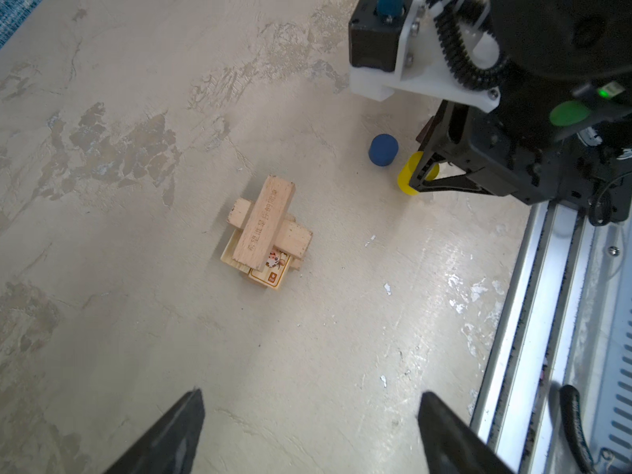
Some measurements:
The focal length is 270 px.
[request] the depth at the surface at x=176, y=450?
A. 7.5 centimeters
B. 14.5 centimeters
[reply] A
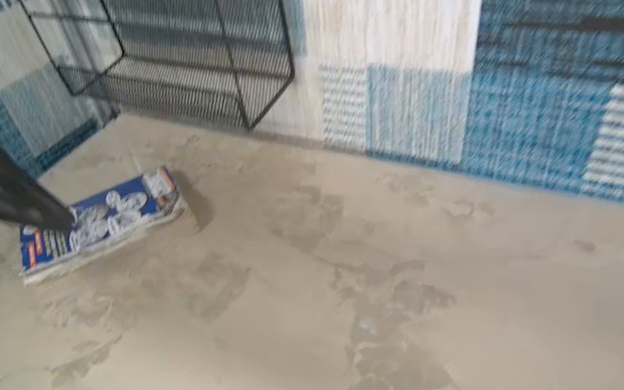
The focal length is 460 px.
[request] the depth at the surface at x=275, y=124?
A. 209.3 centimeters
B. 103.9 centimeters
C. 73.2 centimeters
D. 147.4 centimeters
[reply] C
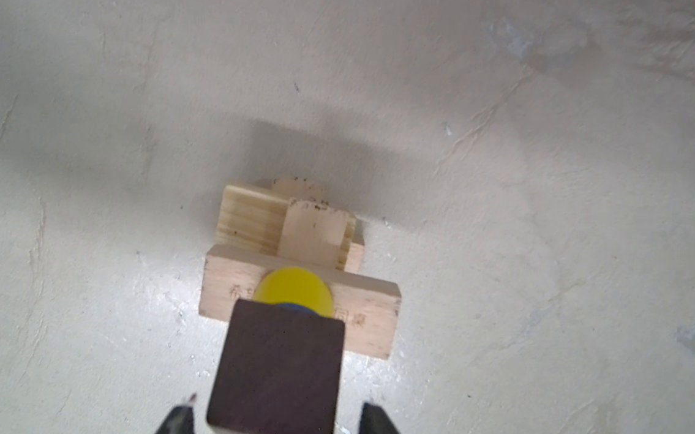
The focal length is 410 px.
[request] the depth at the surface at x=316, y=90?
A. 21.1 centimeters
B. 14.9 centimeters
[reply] A
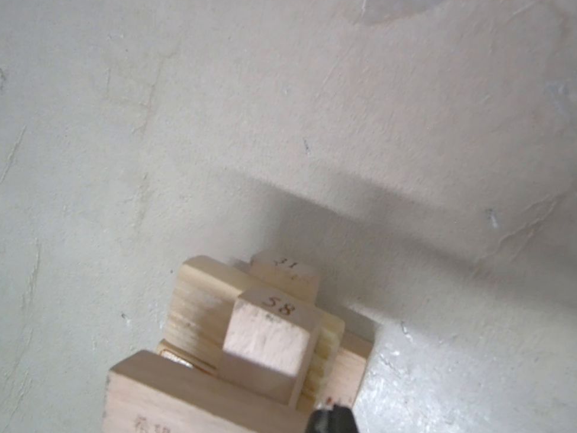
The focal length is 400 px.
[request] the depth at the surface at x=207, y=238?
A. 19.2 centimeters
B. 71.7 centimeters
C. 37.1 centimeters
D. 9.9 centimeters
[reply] A
